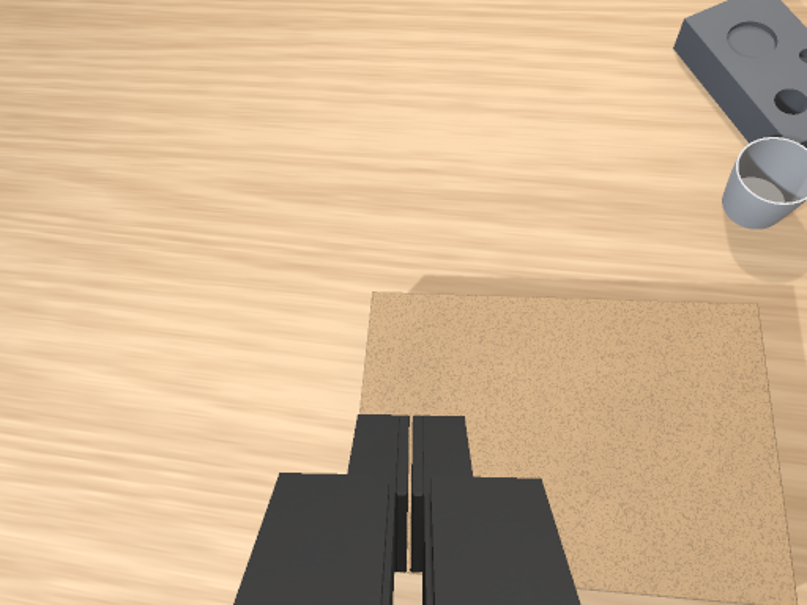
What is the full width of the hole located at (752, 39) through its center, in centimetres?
~3.2 cm
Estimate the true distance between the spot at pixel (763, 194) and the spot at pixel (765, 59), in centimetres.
~9.1 cm
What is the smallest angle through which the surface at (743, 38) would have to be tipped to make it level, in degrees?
~0 degrees
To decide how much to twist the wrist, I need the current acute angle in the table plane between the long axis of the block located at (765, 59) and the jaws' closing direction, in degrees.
~66 degrees
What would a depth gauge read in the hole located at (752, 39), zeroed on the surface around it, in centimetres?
~0.4 cm
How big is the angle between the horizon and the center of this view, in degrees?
~67 degrees
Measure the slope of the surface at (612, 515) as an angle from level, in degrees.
~0 degrees
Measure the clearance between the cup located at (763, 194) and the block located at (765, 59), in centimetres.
~0.5 cm
